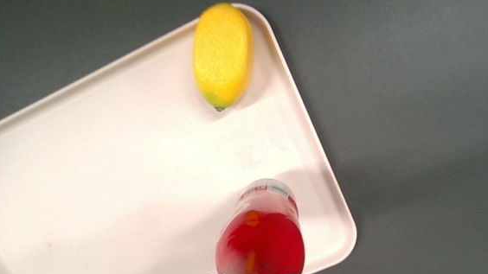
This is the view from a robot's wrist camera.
The span of the yellow fruit along its longest direction is eighty-five millimetres.
For the yellow fruit, the width is fifty millimetres.
The range from the camera to the yellow fruit is two hundred sixty-eight millimetres.
The real-world distance between the coke bottle @ x=260, y=249 and the tray @ x=121, y=189 is approximately two hundred thirty-one millimetres.
Of the coke bottle and the tray, the more distant from the viewpoint is the tray.
